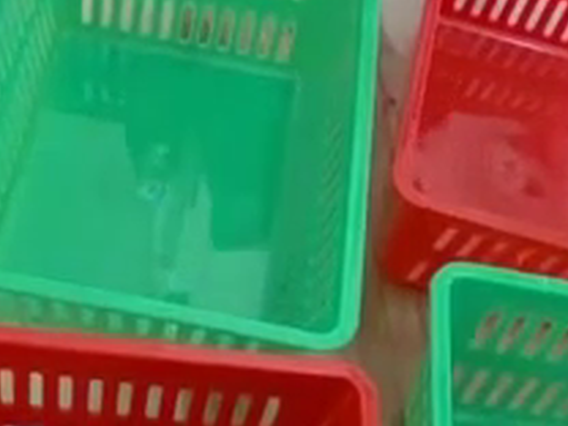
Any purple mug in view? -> no
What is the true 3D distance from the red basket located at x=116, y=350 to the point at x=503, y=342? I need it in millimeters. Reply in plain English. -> My estimate is 106 millimetres.
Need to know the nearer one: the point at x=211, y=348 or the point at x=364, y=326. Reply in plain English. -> The point at x=211, y=348.
